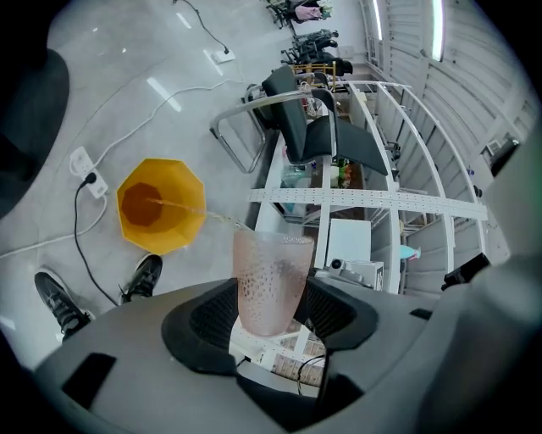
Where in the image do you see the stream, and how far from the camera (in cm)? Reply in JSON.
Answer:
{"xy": [183, 204], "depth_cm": 38.2}

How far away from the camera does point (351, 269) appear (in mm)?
185

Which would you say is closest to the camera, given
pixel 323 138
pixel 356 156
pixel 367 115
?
pixel 356 156

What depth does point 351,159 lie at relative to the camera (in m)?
0.593

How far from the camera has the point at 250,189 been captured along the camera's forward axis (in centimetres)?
102.7

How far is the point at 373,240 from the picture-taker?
905 mm

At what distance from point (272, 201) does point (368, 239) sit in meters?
0.677

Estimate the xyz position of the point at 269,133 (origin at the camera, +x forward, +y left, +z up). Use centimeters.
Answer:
(121.8, 2.4, 87.3)

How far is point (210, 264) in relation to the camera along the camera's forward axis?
70.3cm

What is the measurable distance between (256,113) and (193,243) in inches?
44.77

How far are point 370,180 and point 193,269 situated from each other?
164.1cm

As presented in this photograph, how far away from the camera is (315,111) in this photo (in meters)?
0.952

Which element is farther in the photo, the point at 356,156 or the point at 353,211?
the point at 353,211

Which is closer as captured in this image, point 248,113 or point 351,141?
point 351,141

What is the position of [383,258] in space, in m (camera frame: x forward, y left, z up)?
(0.696, -0.769, -0.299)

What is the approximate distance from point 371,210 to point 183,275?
149.5cm

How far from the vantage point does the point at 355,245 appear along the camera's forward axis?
661 mm

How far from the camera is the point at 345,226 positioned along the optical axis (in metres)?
0.721
